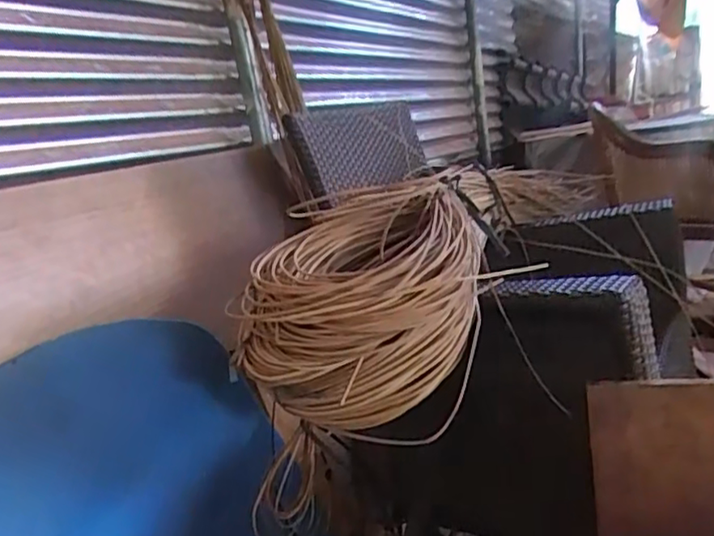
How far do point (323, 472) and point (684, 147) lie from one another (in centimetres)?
117.4

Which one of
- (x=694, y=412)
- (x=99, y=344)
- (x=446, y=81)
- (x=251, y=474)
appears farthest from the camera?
(x=446, y=81)

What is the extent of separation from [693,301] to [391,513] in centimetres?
158.4

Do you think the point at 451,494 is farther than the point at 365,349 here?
Yes

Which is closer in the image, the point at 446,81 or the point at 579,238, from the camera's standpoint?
the point at 579,238

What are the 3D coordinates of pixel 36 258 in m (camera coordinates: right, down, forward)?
(-0.445, -0.013, 0.887)

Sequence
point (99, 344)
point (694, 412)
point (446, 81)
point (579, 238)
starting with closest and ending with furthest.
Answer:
point (694, 412), point (99, 344), point (579, 238), point (446, 81)

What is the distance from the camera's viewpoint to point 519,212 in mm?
1299

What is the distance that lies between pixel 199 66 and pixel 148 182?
0.859 feet

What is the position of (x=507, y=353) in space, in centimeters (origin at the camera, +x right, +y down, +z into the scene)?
(21.3, 12.1, 90.5)

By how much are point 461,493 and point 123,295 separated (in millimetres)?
618

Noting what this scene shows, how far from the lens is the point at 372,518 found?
3.600 feet

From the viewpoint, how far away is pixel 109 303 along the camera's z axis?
0.958 m

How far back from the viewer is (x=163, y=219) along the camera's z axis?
42.96 inches

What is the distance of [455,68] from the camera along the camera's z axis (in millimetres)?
2123

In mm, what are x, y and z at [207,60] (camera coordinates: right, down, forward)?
(-275, -382, 1173)

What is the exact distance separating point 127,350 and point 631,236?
90.1 cm

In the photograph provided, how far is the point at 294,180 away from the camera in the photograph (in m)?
1.569

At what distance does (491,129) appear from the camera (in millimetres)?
2310

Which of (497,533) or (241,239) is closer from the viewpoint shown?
(497,533)

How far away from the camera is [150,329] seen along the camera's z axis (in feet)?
3.031

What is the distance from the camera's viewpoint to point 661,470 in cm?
77.6

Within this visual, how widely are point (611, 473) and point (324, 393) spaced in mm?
379
